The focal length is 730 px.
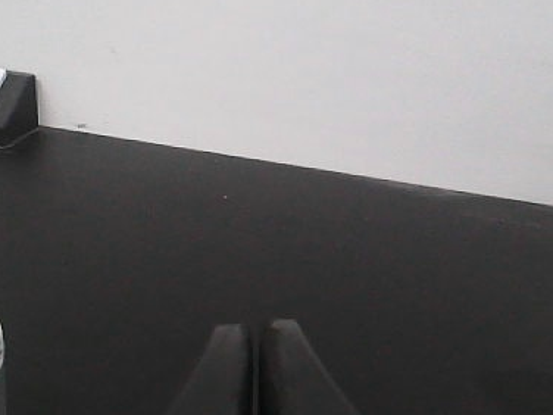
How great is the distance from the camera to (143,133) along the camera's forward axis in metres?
0.93

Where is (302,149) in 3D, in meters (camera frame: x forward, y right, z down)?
(0.905, 0.032, -0.072)

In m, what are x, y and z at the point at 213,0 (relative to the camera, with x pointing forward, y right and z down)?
(0.841, -0.073, -0.241)

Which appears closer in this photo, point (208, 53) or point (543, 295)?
point (543, 295)

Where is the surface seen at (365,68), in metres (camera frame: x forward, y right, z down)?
(0.851, 0.104, -0.163)

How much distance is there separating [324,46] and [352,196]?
178 mm

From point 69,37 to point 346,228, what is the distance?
419 millimetres

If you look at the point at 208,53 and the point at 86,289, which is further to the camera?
the point at 208,53

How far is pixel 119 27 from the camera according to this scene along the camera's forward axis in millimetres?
871

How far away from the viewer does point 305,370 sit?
100 mm

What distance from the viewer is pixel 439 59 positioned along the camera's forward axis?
2.744ft

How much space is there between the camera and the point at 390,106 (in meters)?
0.87

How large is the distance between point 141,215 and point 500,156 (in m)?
0.43

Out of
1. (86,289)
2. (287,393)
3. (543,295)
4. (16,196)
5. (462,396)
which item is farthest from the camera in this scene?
(16,196)

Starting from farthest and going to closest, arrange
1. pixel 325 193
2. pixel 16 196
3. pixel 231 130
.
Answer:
pixel 231 130 → pixel 325 193 → pixel 16 196

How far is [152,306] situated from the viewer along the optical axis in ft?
1.97

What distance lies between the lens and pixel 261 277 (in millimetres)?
661

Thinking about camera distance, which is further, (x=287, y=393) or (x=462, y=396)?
(x=462, y=396)

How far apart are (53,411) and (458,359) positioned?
0.31 metres

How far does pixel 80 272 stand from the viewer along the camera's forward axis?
2.070 feet

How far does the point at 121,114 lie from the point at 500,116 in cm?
46.3

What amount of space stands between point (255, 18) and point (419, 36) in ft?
0.62

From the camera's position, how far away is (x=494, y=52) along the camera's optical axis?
0.82 m
